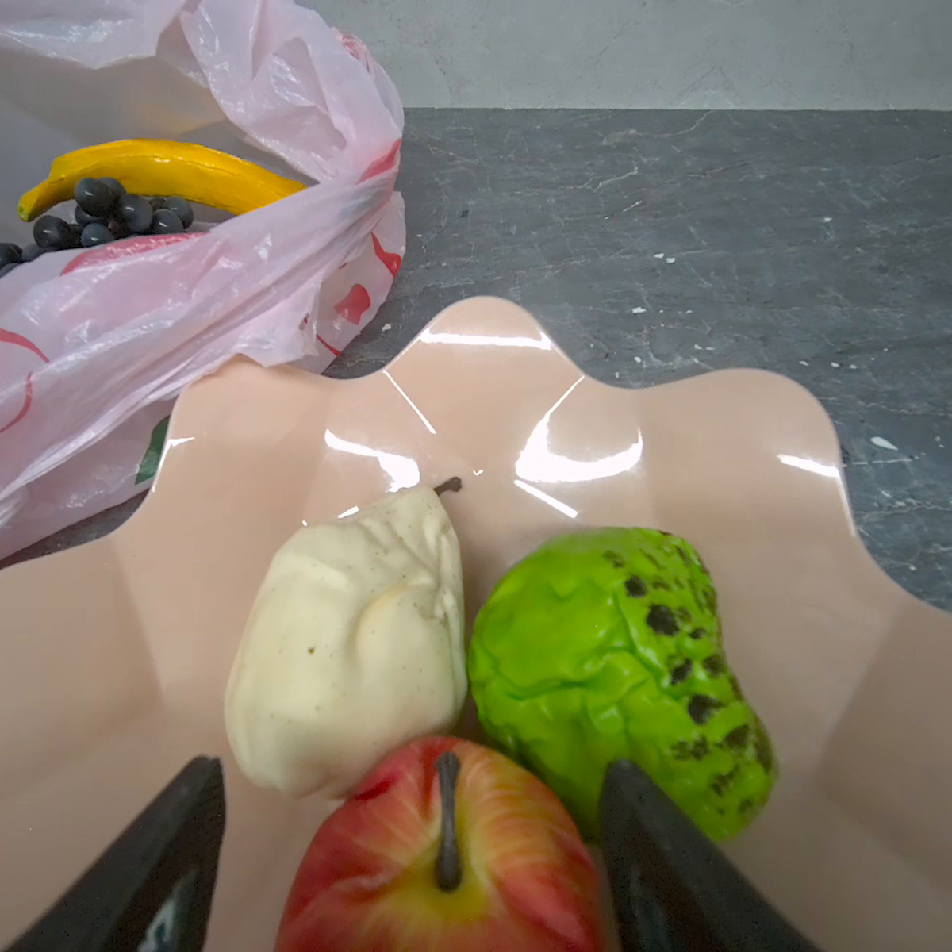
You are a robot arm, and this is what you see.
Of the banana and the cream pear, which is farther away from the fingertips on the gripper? The banana.
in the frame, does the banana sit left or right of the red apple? Left.
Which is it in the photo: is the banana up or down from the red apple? Up.
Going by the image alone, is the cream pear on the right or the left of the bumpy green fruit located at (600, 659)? Left.
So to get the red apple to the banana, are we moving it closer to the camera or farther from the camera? Farther.
